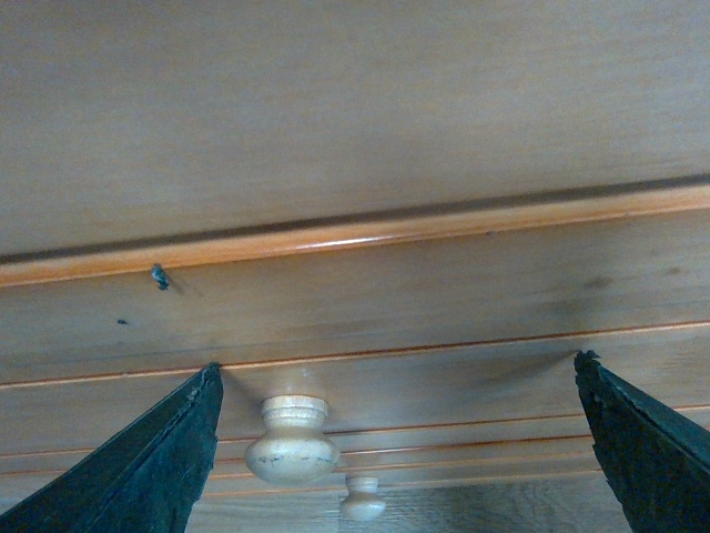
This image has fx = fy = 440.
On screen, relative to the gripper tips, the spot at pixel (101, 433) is lower.
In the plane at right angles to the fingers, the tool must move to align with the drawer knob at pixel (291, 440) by 2.3cm left and 1.8cm down.
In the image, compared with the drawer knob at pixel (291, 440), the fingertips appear higher.
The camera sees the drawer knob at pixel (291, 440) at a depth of 10.5cm.
